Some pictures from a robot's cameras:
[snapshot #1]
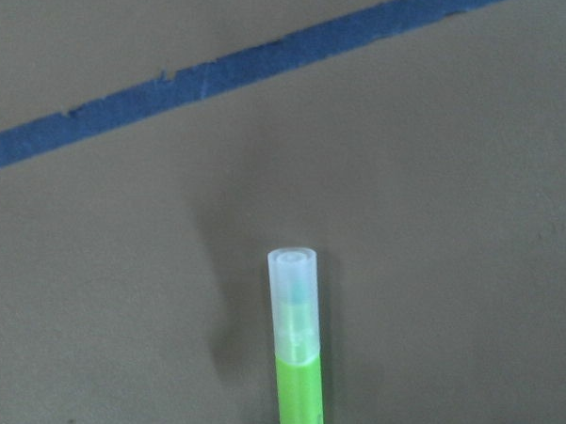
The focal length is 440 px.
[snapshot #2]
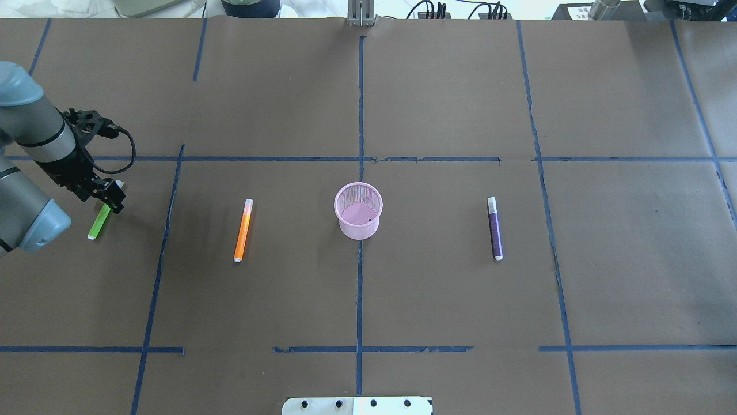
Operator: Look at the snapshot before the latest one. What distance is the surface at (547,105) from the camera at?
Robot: ~142 mm.
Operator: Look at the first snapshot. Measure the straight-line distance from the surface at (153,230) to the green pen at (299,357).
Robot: ~65 mm.
